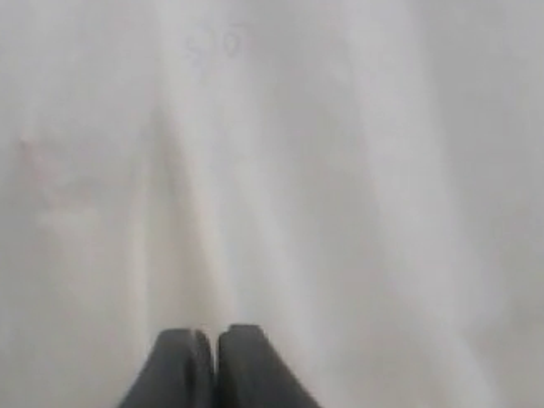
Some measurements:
Q: depth of the spot at column 97, row 155
Give it in centimetres. Just the number.
A: 64.0
Q: Report the depth value at the spot at column 191, row 382. Give it in centimetres. Just the number.
A: 9.5
Q: Tell me how far it is between the spot at column 42, row 191 and the spot at column 317, row 78. Give it in centimetres. Just the number.
A: 24.5
Q: What depth does the camera see the spot at column 448, row 143 at? Give it in centimetres. Just the number.
A: 70.8
Q: The spot at column 42, row 191: less than 89 cm from camera?
A: yes
Q: What depth does the camera see the spot at column 317, row 78 at? Give it in centimetres. Just the number.
A: 68.8
Q: So how far away from us is the spot at column 98, row 15 in this picture? Give it in centimetres. Just the number.
A: 63.5
Q: Please determine how far apart the spot at column 213, row 297 and the spot at column 97, row 155 are. Give it in centimetres. Just the number.
A: 14.9
